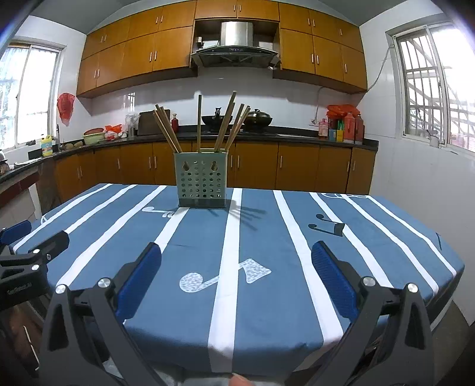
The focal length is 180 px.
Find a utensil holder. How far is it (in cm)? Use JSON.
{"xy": [202, 173], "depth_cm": 43.8}
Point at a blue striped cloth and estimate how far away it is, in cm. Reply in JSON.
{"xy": [207, 314], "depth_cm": 18.3}
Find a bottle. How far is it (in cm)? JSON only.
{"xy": [324, 125], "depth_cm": 191.9}
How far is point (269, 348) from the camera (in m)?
0.139
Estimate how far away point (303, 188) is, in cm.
169.2
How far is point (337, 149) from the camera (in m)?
1.560
